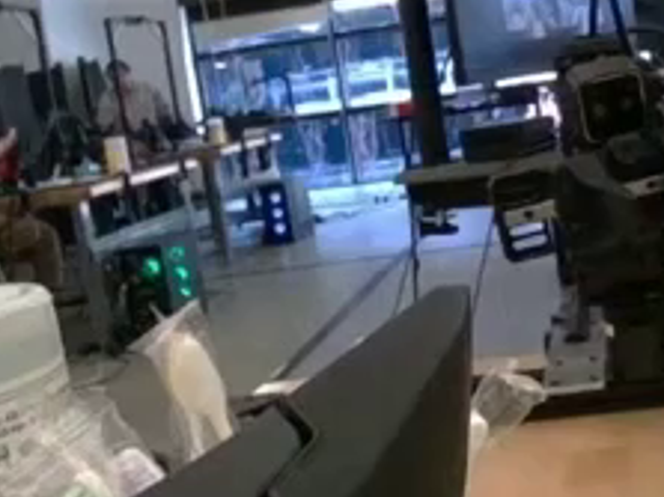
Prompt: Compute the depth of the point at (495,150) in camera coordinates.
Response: About 147.1 centimeters from the camera.

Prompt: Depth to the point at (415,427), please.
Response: Looks like 7.9 centimeters.

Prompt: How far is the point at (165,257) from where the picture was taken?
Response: The point at (165,257) sits about 533.7 centimeters away.

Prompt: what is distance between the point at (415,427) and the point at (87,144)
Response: ~554.7 centimeters

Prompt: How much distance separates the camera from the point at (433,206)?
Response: Depth: 149.8 centimeters.

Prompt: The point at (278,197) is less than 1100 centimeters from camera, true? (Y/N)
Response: Y

